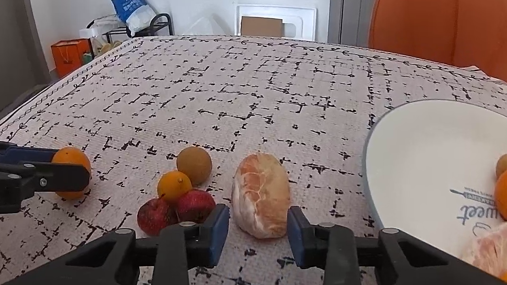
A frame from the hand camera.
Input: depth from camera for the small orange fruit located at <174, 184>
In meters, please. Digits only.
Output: 0.173
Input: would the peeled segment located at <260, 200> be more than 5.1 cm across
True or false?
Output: False.
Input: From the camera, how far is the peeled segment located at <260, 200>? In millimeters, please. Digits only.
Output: 152
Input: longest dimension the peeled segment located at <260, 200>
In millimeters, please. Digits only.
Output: 48
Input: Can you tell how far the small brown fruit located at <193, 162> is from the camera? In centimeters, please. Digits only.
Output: 19.6
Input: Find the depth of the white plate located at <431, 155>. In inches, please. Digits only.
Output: 7.9
